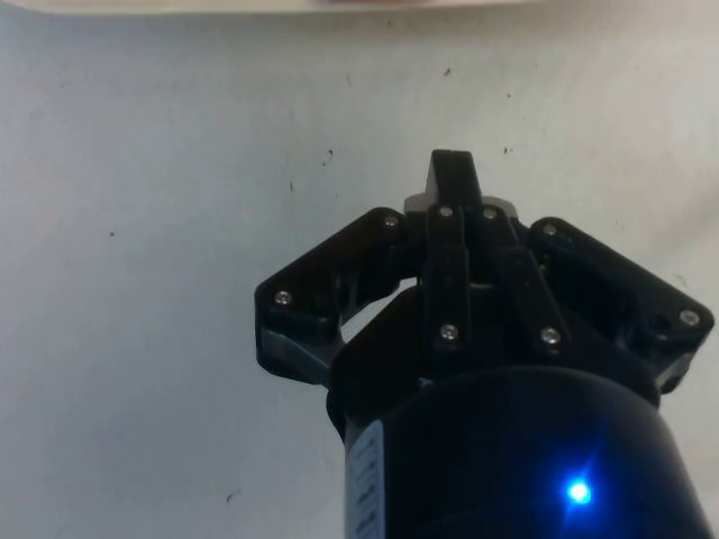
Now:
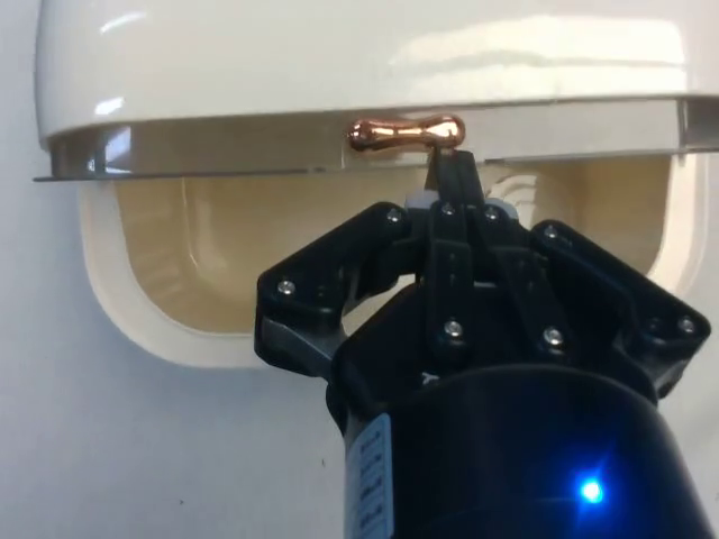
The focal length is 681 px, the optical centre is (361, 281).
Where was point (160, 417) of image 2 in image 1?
[59, 129]
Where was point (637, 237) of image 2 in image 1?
out of view
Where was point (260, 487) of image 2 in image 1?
[206, 221]
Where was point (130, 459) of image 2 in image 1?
[32, 186]
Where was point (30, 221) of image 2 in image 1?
out of view
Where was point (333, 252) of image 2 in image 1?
moved
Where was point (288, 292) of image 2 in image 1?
moved
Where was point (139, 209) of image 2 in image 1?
out of view
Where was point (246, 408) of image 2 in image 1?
[175, 116]
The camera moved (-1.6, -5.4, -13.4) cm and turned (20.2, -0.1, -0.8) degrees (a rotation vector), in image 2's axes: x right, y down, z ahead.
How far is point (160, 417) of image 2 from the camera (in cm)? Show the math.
Match in image 1: (59, 129)
Lens distortion: small
Without the rotation = (59, 129) rotated by (-20.2, 0.1, 0.8) degrees = (66, 368)
Shift in x = 66 - 160 = -94 px
Pixels from centre = 66 - 361 = -295 px
Depth = (focal length * move right - pixels from centre * move ahead) / shift = (681 * (-1.6) - (-295) * (-13.4)) / (-94) = (-1089.6 - 3953) / (-94) = -5042.6 / (-94) = 53.6 cm
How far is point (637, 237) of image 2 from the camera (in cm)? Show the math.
Match in image 1: out of view, so can't triangulate
Depth by eye: about 42.3 cm
